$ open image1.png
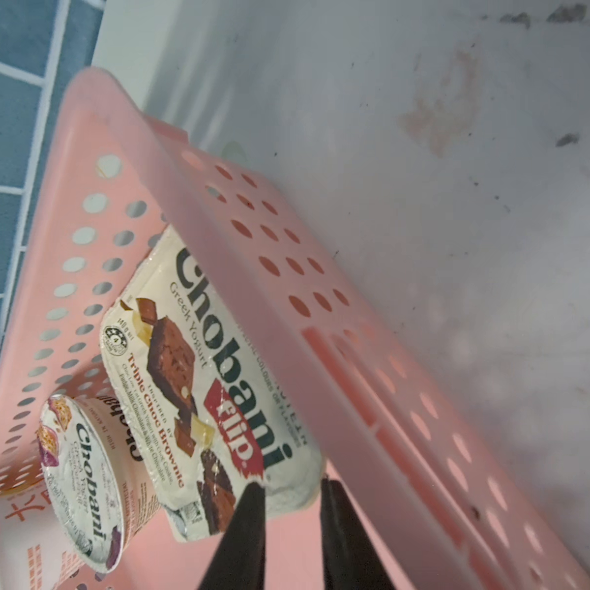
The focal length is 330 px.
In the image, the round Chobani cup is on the left.
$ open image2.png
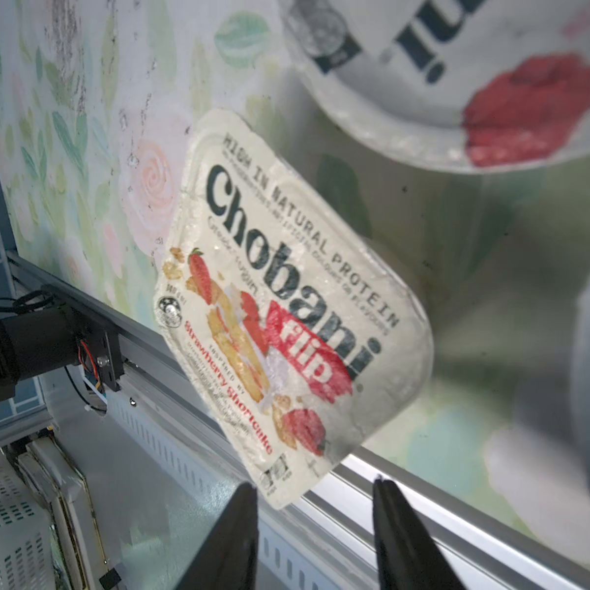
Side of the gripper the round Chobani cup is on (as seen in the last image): right
